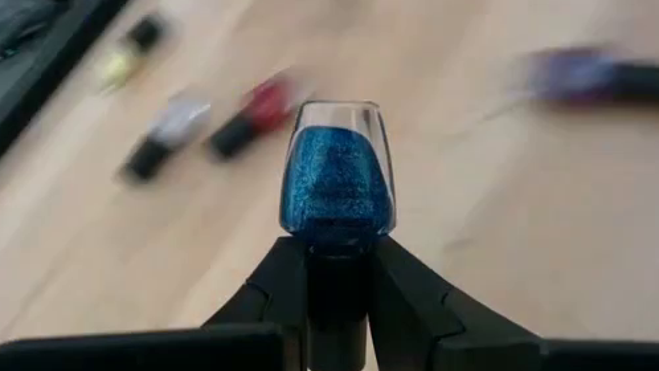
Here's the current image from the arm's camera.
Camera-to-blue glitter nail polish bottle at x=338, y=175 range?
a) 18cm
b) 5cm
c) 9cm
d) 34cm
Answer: c
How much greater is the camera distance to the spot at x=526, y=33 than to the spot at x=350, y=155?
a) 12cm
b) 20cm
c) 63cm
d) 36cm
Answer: a
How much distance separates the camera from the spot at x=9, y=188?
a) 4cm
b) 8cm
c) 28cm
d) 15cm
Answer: c
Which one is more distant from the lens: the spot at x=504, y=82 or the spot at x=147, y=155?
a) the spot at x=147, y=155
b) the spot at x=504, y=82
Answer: a
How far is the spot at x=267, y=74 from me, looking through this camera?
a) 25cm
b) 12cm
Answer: a
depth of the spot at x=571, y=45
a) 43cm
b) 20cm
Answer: b
